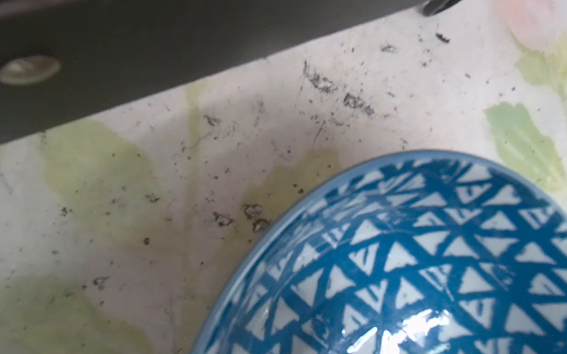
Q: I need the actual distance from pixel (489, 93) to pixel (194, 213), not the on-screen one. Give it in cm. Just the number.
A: 13.3
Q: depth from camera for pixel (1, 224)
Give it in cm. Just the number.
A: 10.6
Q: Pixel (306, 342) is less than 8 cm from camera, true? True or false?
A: false
